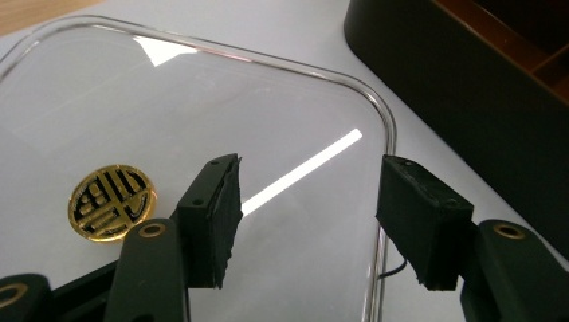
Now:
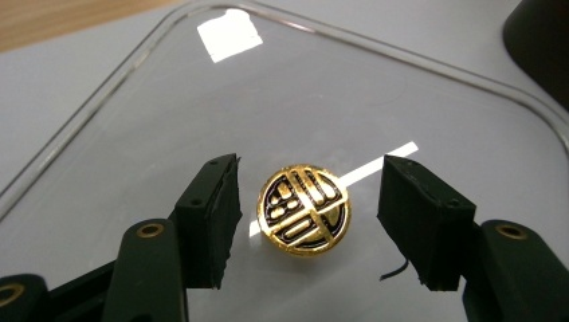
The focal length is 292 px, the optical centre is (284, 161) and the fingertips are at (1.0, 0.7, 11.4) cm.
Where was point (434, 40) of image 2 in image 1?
[282, 40]
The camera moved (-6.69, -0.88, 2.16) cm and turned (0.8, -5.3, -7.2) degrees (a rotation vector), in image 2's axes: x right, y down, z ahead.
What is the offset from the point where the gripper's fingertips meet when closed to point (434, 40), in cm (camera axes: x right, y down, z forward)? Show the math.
Same point in image 1: (282, 40)
Lens distortion: small
Corrected for the turn = (282, 40) rotated by (-0.8, 5.3, 7.2) degrees = (324, 46)
Disparity in x = 324 - 434 = -110 px
Pixels from centre = 324 - 284 = 40 px
Depth = (focal length * move right - pixels from centre * move ahead) / disparity = (292 * (-6.69) - 40 * 2.16) / (-110) = (-1953.48 - 86.4) / (-110) = -2039.88 / (-110) = 18.5 cm
Right of the camera = (x - centre x) * depth / focal length = (434 - 284) * 18.5 / 292 = 9.5 cm
Down from the camera = (y - centre y) * depth / focal length = (40 - 161) * 18.5 / 292 = -7.7 cm
From the fingertips = (right, down, depth) - fingertips = (9.5, -7.7, 18.5) - (1.0, 0.7, 11.4) = (8.5, -8.4, 7.1) cm
Between the fingers? no
